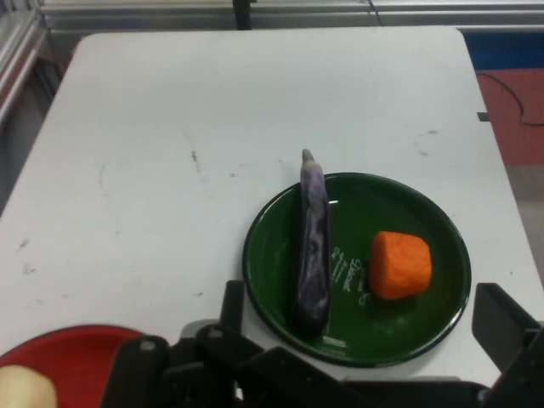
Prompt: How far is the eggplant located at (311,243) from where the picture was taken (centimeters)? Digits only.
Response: 51.0

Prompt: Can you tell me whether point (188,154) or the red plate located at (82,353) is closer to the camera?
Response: red plate located at (82,353)

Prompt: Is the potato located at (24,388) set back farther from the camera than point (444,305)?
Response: No.

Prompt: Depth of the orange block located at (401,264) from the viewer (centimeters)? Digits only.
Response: 47.4

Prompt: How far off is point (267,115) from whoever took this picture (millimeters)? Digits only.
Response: 698

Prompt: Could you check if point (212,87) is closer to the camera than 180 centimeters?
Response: Yes.

